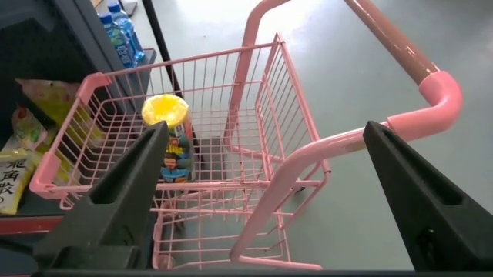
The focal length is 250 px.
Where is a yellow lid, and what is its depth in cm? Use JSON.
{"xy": [165, 107], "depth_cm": 37.9}
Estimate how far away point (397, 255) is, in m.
0.989
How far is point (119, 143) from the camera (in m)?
0.714
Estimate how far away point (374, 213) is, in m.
1.093
